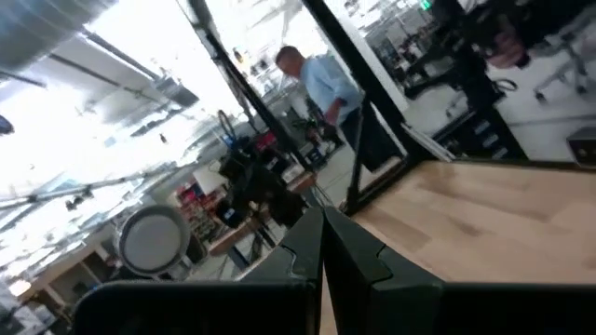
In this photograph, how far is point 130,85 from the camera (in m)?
3.903

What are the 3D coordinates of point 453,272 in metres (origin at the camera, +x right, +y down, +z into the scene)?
(0.192, 0.128, 0.374)

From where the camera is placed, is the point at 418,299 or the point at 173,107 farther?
the point at 173,107

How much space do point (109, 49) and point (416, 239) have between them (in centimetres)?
378.7

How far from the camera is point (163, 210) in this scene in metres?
0.536

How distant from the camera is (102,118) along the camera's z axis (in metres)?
4.077

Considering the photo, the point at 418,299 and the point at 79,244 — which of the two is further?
the point at 79,244

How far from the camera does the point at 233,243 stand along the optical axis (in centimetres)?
175.7

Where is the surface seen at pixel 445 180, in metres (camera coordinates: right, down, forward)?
(0.293, 0.020, 0.605)

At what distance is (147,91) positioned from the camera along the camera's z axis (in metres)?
4.170

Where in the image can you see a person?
(320,79)

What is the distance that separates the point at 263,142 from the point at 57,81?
3708 millimetres

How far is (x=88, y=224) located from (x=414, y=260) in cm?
501.7

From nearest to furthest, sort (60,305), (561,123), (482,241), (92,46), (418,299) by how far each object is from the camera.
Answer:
(418,299)
(482,241)
(561,123)
(92,46)
(60,305)

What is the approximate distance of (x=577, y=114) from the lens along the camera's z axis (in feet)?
6.687

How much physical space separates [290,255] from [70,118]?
15.256 ft

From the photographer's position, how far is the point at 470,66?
733 millimetres

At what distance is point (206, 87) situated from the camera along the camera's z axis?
4.624 m
